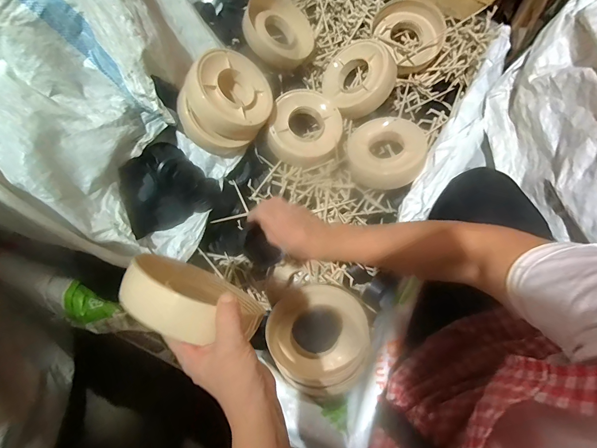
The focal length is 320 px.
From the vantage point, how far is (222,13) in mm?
717

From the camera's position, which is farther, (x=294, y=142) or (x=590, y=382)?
(x=294, y=142)

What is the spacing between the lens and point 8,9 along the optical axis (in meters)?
0.448

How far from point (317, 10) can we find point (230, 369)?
2.593 feet

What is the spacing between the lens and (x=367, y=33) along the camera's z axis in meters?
0.766

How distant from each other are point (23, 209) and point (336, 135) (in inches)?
20.62

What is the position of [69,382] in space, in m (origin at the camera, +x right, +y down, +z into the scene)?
(-0.425, 0.294, 0.590)

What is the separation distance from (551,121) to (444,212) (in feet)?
0.769

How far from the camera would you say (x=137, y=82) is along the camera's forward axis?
518 mm

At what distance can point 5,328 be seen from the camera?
20.23 inches

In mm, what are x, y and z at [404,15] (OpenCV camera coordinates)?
(237, -468, 736)

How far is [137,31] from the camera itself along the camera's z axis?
475 millimetres

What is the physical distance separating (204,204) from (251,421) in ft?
1.458

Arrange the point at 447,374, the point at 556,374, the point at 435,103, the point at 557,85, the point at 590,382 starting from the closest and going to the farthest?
the point at 590,382
the point at 556,374
the point at 447,374
the point at 557,85
the point at 435,103

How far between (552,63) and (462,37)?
0.822 ft

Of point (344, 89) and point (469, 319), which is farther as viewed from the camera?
point (344, 89)

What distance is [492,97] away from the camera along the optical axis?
0.628m

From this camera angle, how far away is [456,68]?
714mm

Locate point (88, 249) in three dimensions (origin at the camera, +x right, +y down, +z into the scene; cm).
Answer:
(-32.6, 3.9, 49.6)

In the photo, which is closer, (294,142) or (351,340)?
(351,340)

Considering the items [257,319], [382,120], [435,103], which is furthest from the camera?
[435,103]

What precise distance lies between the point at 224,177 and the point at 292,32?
0.372 meters

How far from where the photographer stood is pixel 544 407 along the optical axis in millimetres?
216
